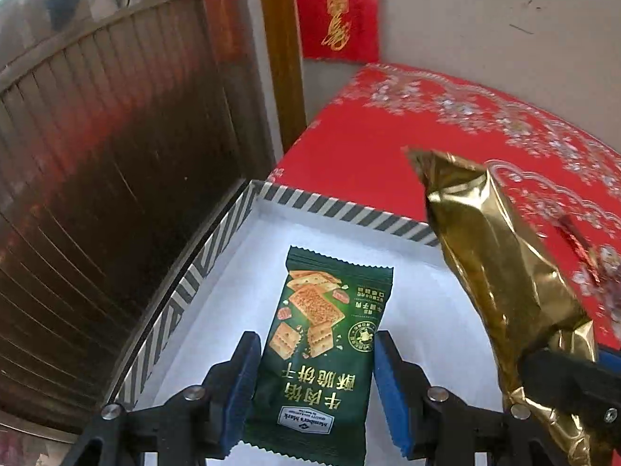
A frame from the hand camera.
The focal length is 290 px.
Is the green cracker packet seen at [322, 355]'s pixel column index in the image lower than the gold foil packet seen at [496, 257]'s?
1) no
2) yes
Answer: 2
If someone pokes the left side of the gold foil packet seen at [496, 257] from the camera's perspective, does it slide farther or closer with respect to the green cracker packet seen at [322, 355]?
1) closer
2) farther
Answer: 2
Which is safer from a crop that removes the bottom part of the photo, the green cracker packet seen at [322, 355] or the gold foil packet seen at [496, 257]?
1) the gold foil packet
2) the green cracker packet
Answer: 1
